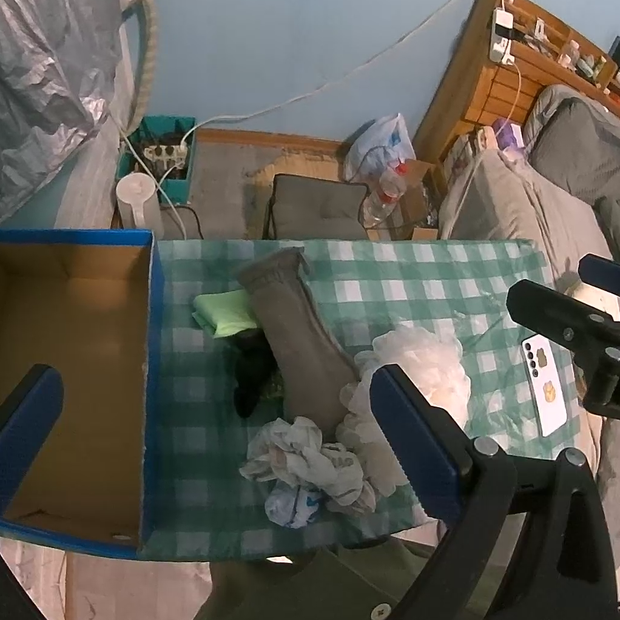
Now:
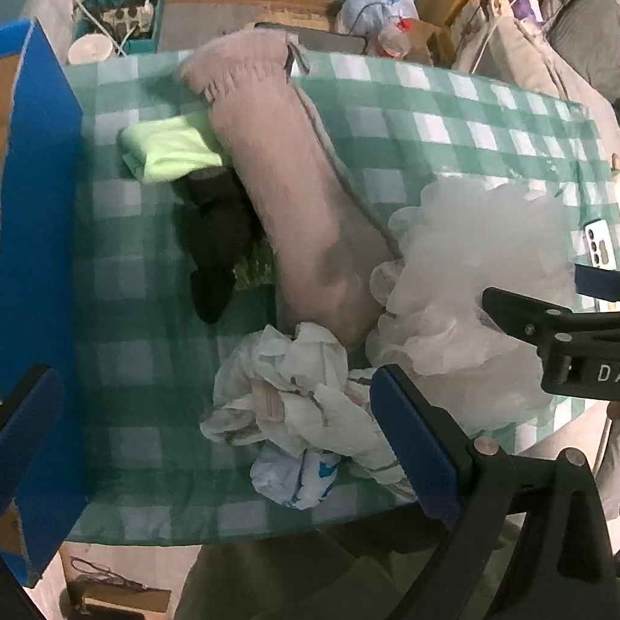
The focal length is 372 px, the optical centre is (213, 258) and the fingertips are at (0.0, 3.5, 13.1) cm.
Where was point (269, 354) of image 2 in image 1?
[278, 431]
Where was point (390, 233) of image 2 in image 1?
[355, 366]
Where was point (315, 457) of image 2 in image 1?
[304, 493]
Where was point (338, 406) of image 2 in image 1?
[316, 458]
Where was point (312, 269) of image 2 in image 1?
[305, 390]
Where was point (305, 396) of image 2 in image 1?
[297, 453]
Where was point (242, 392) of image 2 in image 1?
[263, 452]
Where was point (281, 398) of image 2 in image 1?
[285, 455]
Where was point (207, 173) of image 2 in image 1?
[248, 333]
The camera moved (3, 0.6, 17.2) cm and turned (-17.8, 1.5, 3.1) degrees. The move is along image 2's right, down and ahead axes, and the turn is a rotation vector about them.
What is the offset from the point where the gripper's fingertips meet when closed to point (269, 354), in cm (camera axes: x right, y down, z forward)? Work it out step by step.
In image 1: (278, 431)
Lens distortion: too large to triangulate
Estimated depth ≈ 17.9 cm
Right of the camera ≈ 2.7 cm
Down from the camera ≈ 4.8 cm
Offset = (right, down, depth) - fingertips = (2.7, 4.8, 17.9) - (0.0, 3.5, 13.1) = (2.7, 1.3, 4.8) cm
If I closed now, would that point be between the fingertips? no
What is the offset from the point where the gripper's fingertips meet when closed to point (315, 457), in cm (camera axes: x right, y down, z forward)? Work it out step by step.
In image 1: (304, 493)
Lens distortion: too large to triangulate
Estimated depth ≈ 18.7 cm
Right of the camera ≈ 5.9 cm
Down from the camera ≈ 11.5 cm
Offset = (right, down, depth) - fingertips = (5.9, 11.5, 18.7) - (0.0, 3.5, 13.1) = (5.9, 8.0, 5.6) cm
If I closed now, would that point be between the fingertips? no
